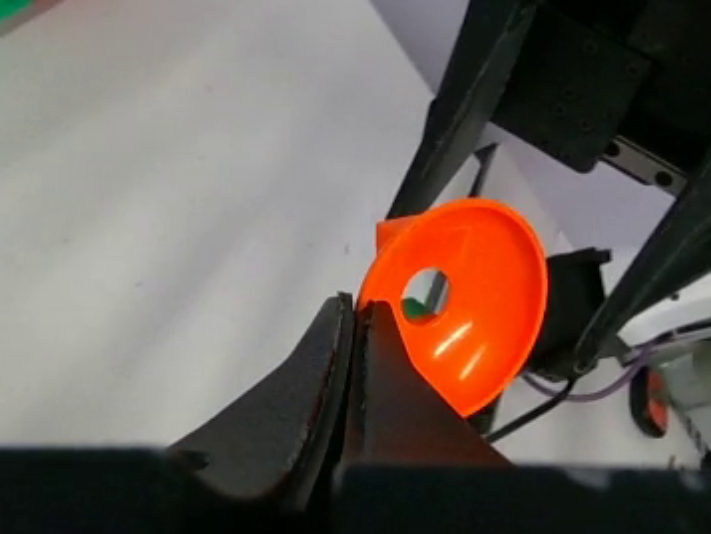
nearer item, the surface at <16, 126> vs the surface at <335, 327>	the surface at <335, 327>
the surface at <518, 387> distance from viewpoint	750 millimeters
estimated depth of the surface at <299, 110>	613 millimeters
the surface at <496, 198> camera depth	817 millimeters
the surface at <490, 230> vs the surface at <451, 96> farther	the surface at <451, 96>
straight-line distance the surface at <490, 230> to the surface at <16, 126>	336 millimeters
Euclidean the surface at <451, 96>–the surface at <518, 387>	574 millimeters
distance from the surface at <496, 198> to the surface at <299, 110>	286 millimeters
